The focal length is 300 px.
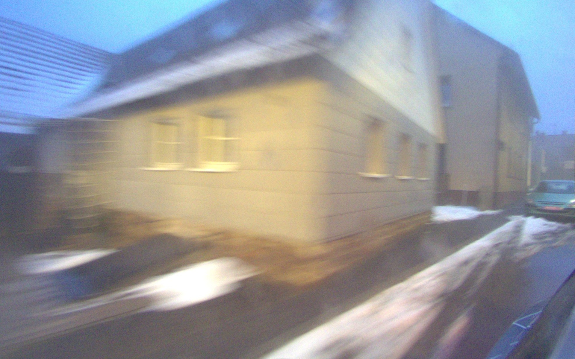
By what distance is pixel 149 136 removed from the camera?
598 cm

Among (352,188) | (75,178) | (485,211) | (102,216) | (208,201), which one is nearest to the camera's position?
(352,188)

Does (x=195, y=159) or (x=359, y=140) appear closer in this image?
(x=359, y=140)

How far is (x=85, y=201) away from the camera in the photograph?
6.59m

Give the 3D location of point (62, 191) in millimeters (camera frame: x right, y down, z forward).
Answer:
(-5272, 358, 7077)

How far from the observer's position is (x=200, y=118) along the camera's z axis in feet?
16.4

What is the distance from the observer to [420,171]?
7.70 meters

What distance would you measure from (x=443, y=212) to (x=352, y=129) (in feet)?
24.5

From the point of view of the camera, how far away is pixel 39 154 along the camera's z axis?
10467 mm

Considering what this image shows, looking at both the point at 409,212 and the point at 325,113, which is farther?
the point at 409,212

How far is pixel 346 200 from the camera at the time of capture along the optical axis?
4106 millimetres

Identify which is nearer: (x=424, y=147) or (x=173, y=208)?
(x=173, y=208)

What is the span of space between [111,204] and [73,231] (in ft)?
2.98

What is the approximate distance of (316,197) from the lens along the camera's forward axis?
141 inches

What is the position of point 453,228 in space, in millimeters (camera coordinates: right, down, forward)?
(4503, 1326, 7874)

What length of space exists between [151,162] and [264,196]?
3.03m

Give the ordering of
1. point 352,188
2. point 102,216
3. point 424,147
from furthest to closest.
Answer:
1. point 424,147
2. point 102,216
3. point 352,188

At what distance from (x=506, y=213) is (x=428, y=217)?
196 inches

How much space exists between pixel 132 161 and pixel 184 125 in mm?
1973

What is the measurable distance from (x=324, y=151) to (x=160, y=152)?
12.5ft

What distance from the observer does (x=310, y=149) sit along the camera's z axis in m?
3.65

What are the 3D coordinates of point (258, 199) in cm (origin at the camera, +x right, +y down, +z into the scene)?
(-36, 31, 415)

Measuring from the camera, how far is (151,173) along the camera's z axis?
5900mm
